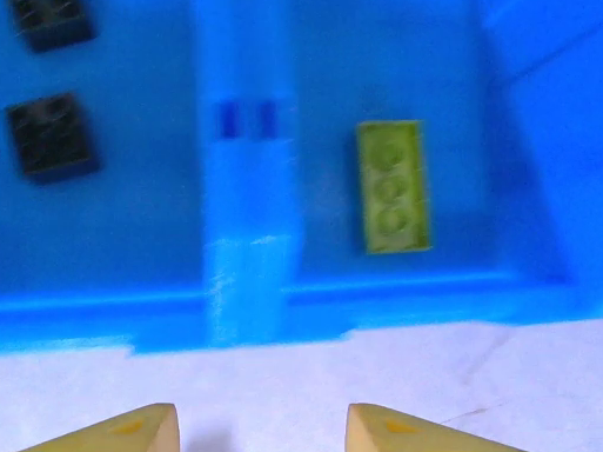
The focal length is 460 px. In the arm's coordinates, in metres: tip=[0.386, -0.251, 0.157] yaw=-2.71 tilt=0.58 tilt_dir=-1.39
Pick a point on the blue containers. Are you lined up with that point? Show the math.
Blue containers: pixel (242, 301)
Spot straight below the gripper: (215, 356)
Error right in the image ≈ 0.003 m
Error up in the image ≈ 0.026 m
Image right, in the arm's axes = (cos(yaw), sin(yaw)) = (cos(-2.71), sin(-2.71)) = (-0.908, -0.418)
Image up, in the arm's axes = (-sin(yaw), cos(yaw)) = (0.418, -0.908)
Move = error right × image right + error up × image up = 0.003 × (-0.908, -0.418) + 0.026 × (0.418, -0.908) = (0.008, -0.025) m
Target = tip + move = (0.386, -0.251) + (0.008, -0.025) = (0.394, -0.276) m
Distance to move = √(0.008² + (-0.025)²) = 0.026 m
Lined up (within 0.02 m)? 0.026 ≥ 0.02, so no
